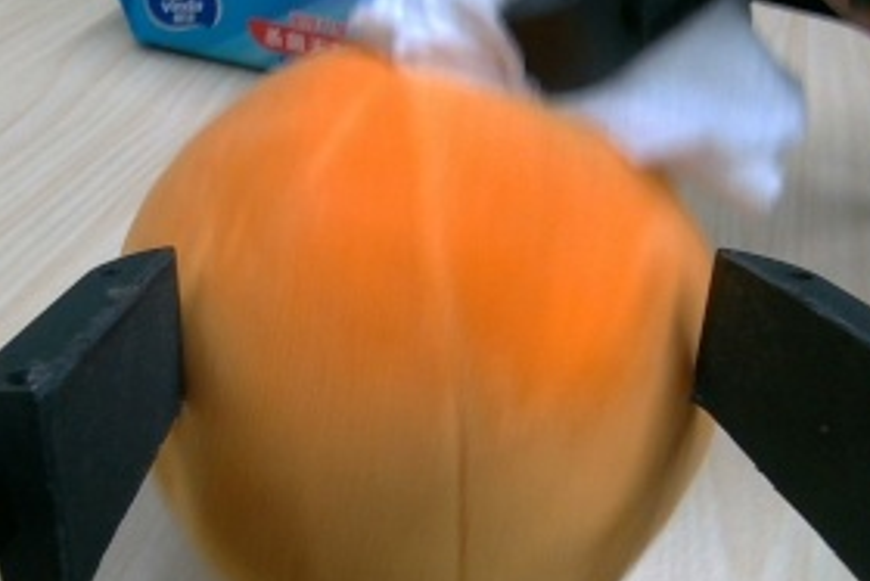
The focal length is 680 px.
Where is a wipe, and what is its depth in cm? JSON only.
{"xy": [700, 107], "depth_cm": 12.4}
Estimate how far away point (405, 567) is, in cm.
9.8
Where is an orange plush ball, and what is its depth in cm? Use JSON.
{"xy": [433, 448], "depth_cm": 9.4}
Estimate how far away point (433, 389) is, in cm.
9.5
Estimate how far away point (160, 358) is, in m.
0.086
